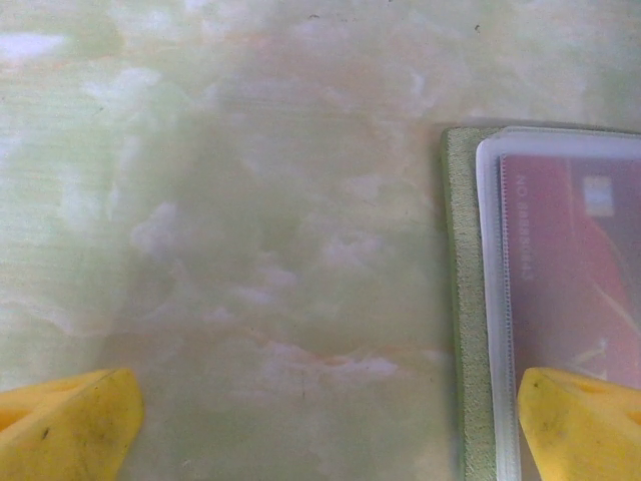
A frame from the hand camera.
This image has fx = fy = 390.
Query: if the hand moves 0.071 m straight ahead, does it still fall short of the red credit card
Result: No
Query: Estimate the left/right move needed to align the gripper with the red credit card. (Unit: m) Count right as positive.
Result: 0.068
